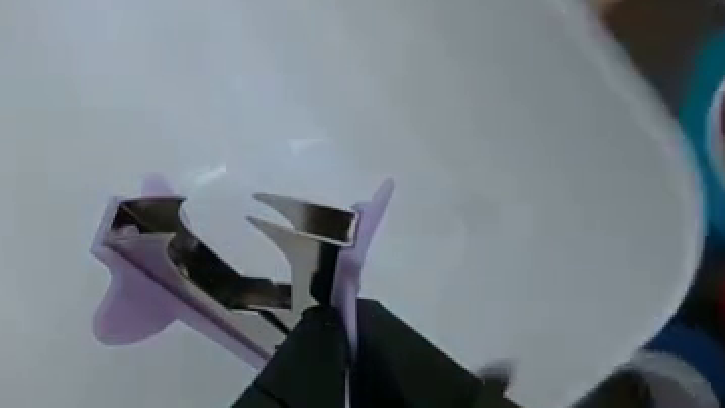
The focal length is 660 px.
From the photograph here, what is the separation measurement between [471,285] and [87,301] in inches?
4.04

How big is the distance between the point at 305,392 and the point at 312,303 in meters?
0.035

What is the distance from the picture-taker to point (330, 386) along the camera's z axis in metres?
0.073

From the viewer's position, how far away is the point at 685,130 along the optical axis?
0.175 meters

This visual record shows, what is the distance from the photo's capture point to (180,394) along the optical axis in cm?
16.6

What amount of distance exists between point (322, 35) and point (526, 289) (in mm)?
89

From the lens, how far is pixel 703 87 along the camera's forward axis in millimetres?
176

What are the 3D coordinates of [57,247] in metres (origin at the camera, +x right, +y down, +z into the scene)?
(-0.080, 0.011, 0.162)

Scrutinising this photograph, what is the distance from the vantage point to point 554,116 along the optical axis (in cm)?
19.1

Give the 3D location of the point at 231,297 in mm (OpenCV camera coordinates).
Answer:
(-24, 17, 117)

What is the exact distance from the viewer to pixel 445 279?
18.1cm

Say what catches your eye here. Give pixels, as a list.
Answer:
- staple remover (202, 261)

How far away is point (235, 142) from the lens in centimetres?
17.3

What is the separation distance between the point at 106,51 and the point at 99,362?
0.083 metres

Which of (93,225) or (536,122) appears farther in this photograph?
(536,122)

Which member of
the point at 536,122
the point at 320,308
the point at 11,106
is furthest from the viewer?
the point at 536,122

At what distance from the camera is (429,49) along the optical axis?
0.185 metres

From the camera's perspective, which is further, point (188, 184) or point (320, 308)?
point (188, 184)
